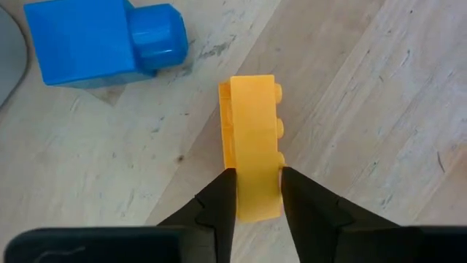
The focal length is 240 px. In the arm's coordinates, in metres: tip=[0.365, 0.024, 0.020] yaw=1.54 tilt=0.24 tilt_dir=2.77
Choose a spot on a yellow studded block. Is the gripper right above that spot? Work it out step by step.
Yellow studded block: at (251, 146)
Spot straight below the gripper: (257, 175)
Error right in the image ≈ -0.003 m
Error up in the image ≈ 0.014 m
Image right, in the arm's axes = (cos(yaw), sin(yaw)) = (cos(1.54), sin(1.54)) = (0.031, 1.000)
Image up, in the arm's axes = (-sin(yaw), cos(yaw)) = (-1.000, 0.031)
Move = error right × image right + error up × image up = -0.003 × (0.031, 1.000) + 0.014 × (-1.000, 0.031) = (-0.014, -0.003) m
Goal = tip + move = (0.365, 0.024) + (-0.014, -0.003) = (0.351, 0.021) m
Distance to move = √((-0.014)² + (-0.003)²) = 0.014 m
Lined up (within 0.02 m)? 0.014 < 0.02, so yes
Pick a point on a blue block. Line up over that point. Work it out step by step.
Blue block: at (102, 44)
Spot straight below the gripper: (257, 175)
Error right in the image ≈ -0.064 m
Error up in the image ≈ 0.056 m
Image right, in the arm's axes = (cos(yaw), sin(yaw)) = (cos(1.54), sin(1.54)) = (0.031, 1.000)
Image up, in the arm's axes = (-sin(yaw), cos(yaw)) = (-1.000, 0.031)
Move = error right × image right + error up × image up = -0.064 × (0.031, 1.000) + 0.056 × (-1.000, 0.031) = (-0.058, -0.062) m
Goal = tip + move = (0.365, 0.024) + (-0.058, -0.062) = (0.307, -0.038) m
Distance to move = √((-0.058)² + (-0.062)²) = 0.085 m
Already lined up (within 0.02 m)? 0.085 ≥ 0.02, so no
